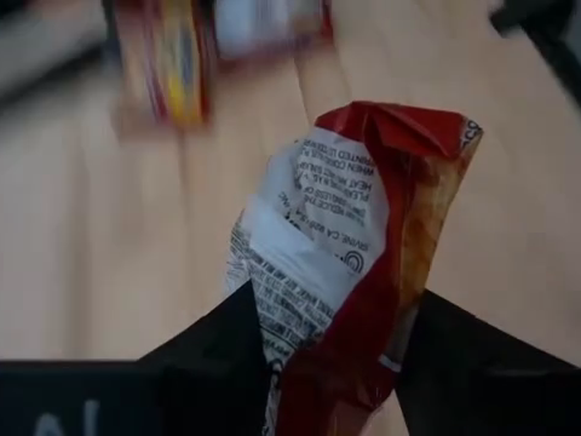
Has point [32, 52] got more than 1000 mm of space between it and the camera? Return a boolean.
false

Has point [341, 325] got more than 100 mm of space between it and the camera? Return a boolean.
false

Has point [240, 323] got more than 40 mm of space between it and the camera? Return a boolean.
true

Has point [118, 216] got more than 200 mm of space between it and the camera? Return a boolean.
true

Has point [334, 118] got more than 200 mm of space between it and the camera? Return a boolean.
false

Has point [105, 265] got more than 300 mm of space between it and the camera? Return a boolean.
true

